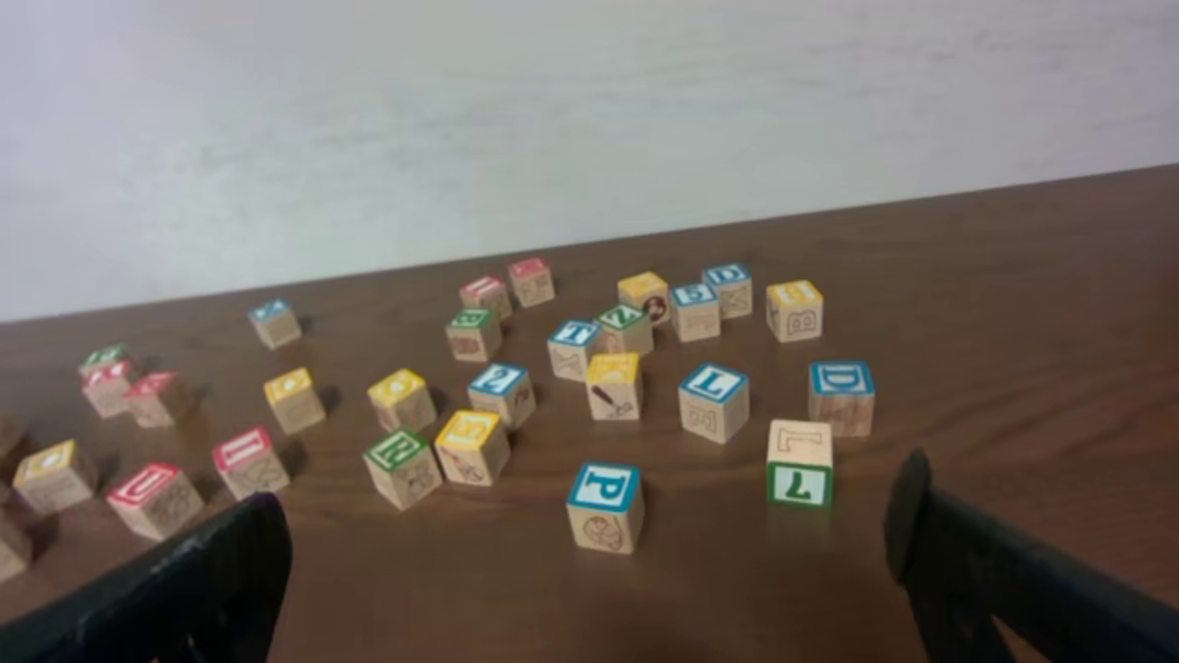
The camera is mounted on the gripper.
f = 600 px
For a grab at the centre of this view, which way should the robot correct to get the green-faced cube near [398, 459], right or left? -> left
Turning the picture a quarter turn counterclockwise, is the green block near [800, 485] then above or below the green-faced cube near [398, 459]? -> above
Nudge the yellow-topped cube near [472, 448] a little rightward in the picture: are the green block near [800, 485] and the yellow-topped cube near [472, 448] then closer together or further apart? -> closer together
